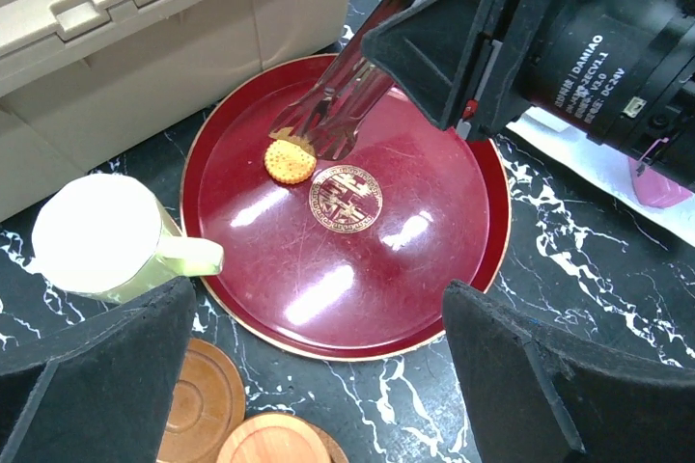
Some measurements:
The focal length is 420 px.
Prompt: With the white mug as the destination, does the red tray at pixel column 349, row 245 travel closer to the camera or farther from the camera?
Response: closer

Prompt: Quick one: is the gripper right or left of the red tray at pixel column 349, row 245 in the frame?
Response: left

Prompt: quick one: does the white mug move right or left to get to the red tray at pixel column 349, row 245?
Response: right

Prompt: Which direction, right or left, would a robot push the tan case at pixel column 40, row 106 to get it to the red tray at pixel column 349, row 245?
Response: right

